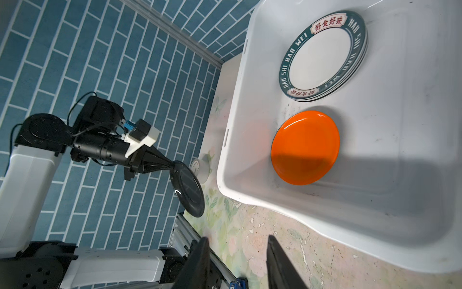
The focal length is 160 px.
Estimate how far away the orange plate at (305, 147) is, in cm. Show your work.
Physical size ~ 14.4 cm
Edges: (281, 126), (329, 169)
Apparent size = sqrt((329 - 281)**2 + (169 - 126)**2) = 64 px
Depth = focal length * physical size / apparent size = 160 * 14.4 / 64 = 36.0 cm
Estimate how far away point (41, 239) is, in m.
0.516
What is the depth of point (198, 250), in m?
0.081
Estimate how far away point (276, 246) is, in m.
0.082
